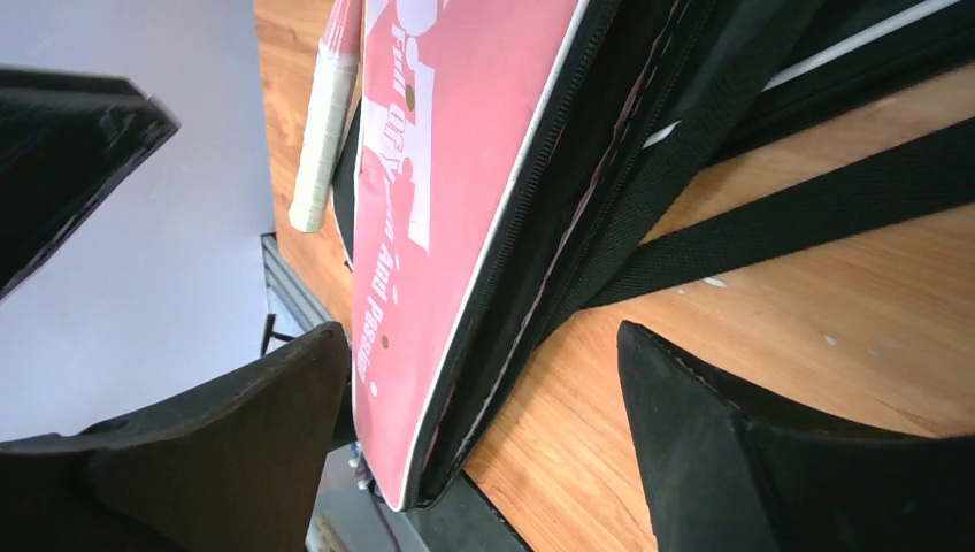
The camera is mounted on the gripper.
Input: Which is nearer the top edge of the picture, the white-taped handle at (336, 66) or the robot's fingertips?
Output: The white-taped handle at (336, 66).
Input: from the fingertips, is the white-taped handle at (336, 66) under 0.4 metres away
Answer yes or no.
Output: Yes.
